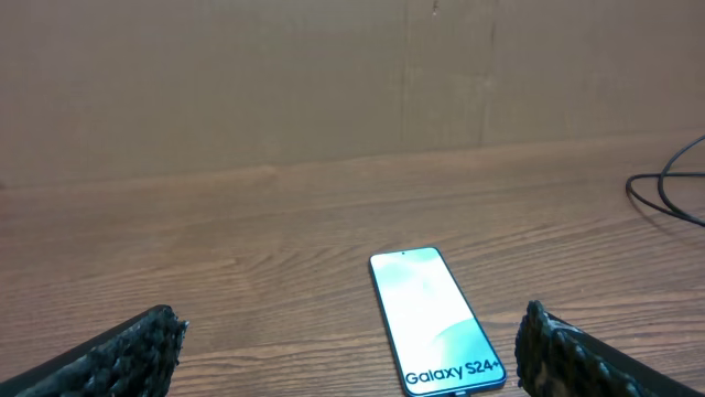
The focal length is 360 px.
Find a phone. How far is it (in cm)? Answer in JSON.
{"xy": [448, 364], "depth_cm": 26.1}
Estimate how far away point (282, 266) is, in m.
0.379
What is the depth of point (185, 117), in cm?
56.6
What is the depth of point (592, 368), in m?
0.069
